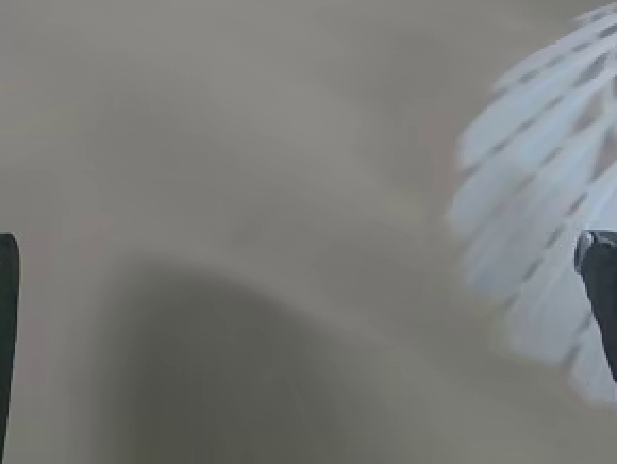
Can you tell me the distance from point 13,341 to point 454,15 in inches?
3.47

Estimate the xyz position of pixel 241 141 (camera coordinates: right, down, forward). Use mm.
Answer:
(-10, -13, 124)

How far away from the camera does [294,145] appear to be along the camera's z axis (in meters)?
0.125

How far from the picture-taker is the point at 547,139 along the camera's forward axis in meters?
0.131

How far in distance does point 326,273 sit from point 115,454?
38 mm

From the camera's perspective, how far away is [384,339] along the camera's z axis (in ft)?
0.375

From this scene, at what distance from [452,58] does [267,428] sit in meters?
0.066

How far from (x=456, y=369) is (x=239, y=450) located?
0.030 metres

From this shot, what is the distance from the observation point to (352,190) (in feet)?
0.408

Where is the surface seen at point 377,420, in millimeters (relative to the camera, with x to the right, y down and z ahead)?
(8, 23, 107)

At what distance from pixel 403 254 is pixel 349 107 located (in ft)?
0.080

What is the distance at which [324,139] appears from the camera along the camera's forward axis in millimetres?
126

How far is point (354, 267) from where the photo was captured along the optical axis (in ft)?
0.391

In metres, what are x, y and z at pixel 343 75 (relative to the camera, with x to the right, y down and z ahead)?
(0.005, -0.024, 0.131)

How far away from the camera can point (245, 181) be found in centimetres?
12.2

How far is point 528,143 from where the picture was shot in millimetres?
131

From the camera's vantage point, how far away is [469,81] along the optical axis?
0.134 meters
